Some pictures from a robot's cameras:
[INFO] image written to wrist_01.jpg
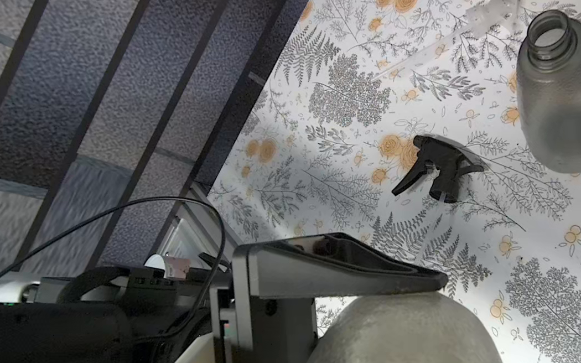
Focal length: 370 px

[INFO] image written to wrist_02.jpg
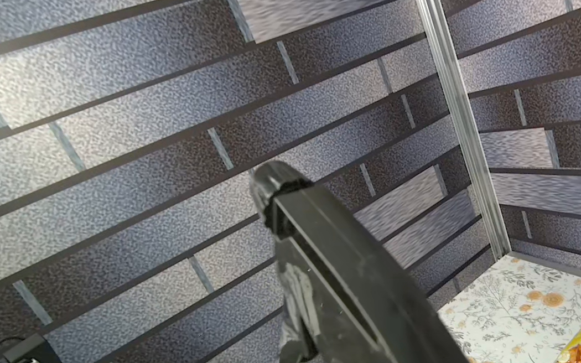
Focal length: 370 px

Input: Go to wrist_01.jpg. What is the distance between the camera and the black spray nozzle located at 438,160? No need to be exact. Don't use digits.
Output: thirty-nine centimetres
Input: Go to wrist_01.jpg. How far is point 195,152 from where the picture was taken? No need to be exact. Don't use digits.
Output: seventy-six centimetres
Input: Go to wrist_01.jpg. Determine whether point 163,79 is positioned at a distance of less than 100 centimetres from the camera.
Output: yes
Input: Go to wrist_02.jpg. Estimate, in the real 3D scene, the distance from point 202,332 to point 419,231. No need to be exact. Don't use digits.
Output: forty-eight centimetres
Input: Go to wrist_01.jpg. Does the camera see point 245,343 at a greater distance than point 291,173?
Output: no
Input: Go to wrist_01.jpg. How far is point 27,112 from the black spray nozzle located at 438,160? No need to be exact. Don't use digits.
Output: fifty-five centimetres
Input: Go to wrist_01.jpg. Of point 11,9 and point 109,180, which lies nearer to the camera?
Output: point 11,9
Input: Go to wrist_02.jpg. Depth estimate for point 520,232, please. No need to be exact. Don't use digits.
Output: eighty centimetres
